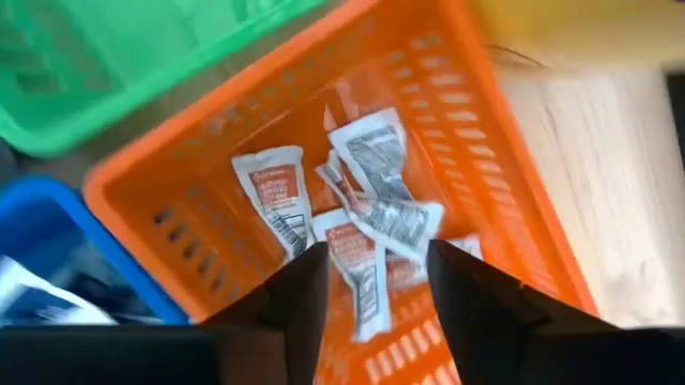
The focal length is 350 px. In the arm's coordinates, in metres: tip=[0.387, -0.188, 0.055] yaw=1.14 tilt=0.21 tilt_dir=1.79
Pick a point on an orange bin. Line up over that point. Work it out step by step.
Orange bin: at (503, 160)
Spot straight below the gripper: (353, 215)
Gap right in the picture: about 0.043 m
Gap up in the picture: about 0.028 m
Picture right, in the arm's axes = (cos(yaw), sin(yaw)) = (cos(1.14), sin(1.14)) = (0.418, 0.909)
Picture up, in the arm's axes = (-sin(yaw), cos(yaw)) = (-0.909, 0.418)
Move = gap right * picture right + gap up * picture up = 0.043 * (0.418, 0.909) + 0.028 * (-0.909, 0.418) = (-0.007, 0.051) m
Target = tip + move = (0.387, -0.188) + (-0.007, 0.051) = (0.380, -0.137) m
Distance to move = sqrt((-0.007)^2 + 0.051^2) = 0.051 m
Already lined up (within 0.02 m)? 0.051 >= 0.02, so no
